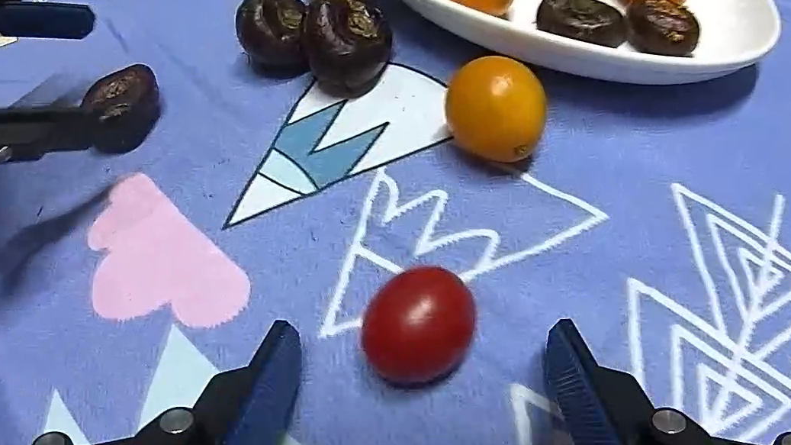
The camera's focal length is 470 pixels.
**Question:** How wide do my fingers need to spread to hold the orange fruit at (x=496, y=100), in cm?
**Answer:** Around 3.4 cm.

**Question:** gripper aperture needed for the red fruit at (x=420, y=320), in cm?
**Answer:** Around 2.8 cm.

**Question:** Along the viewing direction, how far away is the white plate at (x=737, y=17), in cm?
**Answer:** Around 22.1 cm.

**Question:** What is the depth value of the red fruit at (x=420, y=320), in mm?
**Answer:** Around 110 mm.

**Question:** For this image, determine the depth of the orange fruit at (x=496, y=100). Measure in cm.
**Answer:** Around 15.1 cm.

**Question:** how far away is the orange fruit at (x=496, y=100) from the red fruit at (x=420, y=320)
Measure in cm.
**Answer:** Around 7.8 cm.

